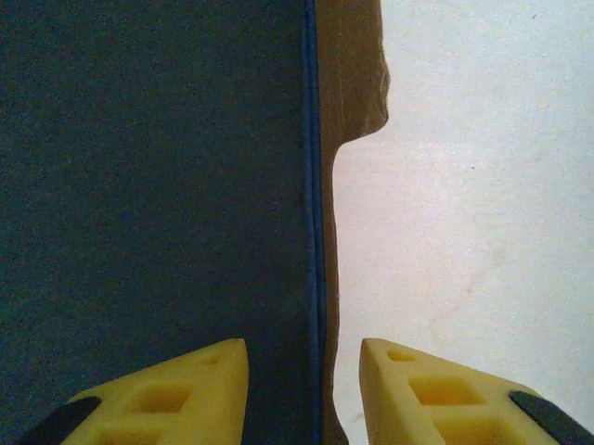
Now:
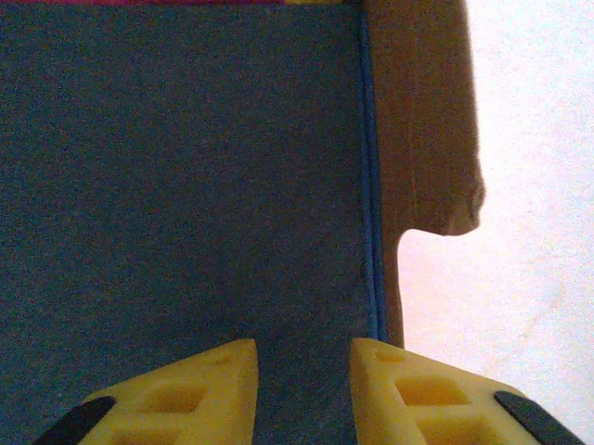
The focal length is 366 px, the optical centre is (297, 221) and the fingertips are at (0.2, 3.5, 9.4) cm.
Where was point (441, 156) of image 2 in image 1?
[356, 44]
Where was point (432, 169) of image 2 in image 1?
[351, 63]
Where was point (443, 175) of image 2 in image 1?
[358, 68]
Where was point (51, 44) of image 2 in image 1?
out of view
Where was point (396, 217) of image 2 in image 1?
[330, 136]
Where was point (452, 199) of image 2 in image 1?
[366, 94]
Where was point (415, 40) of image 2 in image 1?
out of view
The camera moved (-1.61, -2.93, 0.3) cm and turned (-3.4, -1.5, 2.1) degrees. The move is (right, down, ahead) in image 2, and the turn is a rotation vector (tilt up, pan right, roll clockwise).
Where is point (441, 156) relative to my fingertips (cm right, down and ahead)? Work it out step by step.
Match in image 1: (356, 44)
Lens distortion: small
With the camera's turn undone = (356, 44) rotated by (3.4, 1.5, -2.1) degrees = (361, 13)
Disparity in y = 13 − 156 = -143 px
Pixels from centre = 13 − 221 = -208 px
Depth = (focal length × move down − pixels from centre × move ahead) / disparity = (366 × (-2.93) − (-208) × 0.3) / (-143) = (-1072.38 − (-62.4)) / (-143) = -1009.98 / (-143) = 7.1 cm
Right of the camera = (x − centre x) × depth / focal length = (441 − 297) × 7.1 / 366 = 2.8 cm
Down from the camera = (y − centre y) × depth / focal length = (156 − 221) × 7.1 / 366 = -1.3 cm
Offset = (right, down, depth) − fingertips = (2.8, -1.3, 7.1) − (0.2, 3.5, 9.4) = (2.6, -4.8, -2.3) cm
Between the fingers? no
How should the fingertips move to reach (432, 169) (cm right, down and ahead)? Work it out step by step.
Match in image 1: (351, 63)
Lens distortion: small
With the camera's turn undone = (351, 63) rotated by (3.4, 1.5, -2.1) degrees = (356, 34)
Disparity in y = 34 − 169 = -135 px
Pixels from centre = 34 − 221 = -187 px
Depth = (focal length × move down − pixels from centre × move ahead) / disparity = (366 × (-2.93) − (-187) × 0.3) / (-135) = (-1072.38 − (-56.1)) / (-135) = -1016.28 / (-135) = 7.5 cm
Right of the camera = (x − centre x) × depth / focal length = (432 − 297) × 7.5 / 366 = 2.8 cm
Down from the camera = (y − centre y) × depth / focal length = (169 − 221) × 7.5 / 366 = -1.1 cm
Offset = (right, down, depth) − fingertips = (2.8, -1.1, 7.5) − (0.2, 3.5, 9.4) = (2.6, -4.6, -1.9) cm
Between the fingers? no
